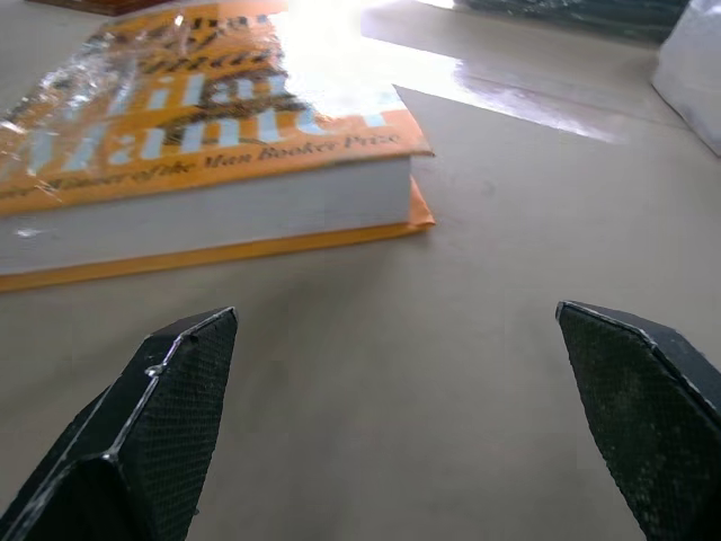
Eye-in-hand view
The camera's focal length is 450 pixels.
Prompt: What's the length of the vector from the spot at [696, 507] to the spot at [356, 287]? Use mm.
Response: Approximately 91 millimeters.

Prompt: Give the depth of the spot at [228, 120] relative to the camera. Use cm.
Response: Approximately 15.5 centimeters.

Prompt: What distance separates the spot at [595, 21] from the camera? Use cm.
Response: Approximately 29.3 centimeters.

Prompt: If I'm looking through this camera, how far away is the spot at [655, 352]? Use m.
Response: Approximately 0.069 meters.

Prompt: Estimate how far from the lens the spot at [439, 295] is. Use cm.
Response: Approximately 13.0 centimeters.

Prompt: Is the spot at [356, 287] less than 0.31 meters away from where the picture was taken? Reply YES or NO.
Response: YES.

